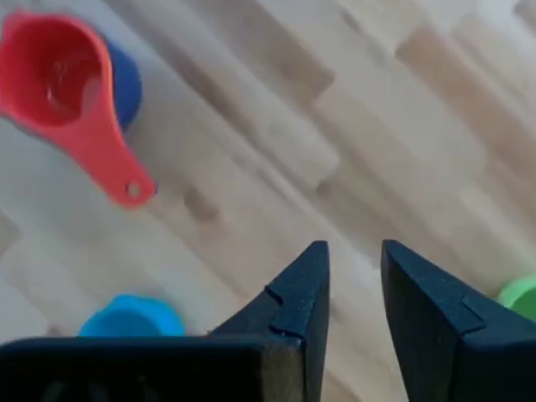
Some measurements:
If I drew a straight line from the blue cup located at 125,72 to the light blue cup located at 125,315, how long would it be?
0.182 m
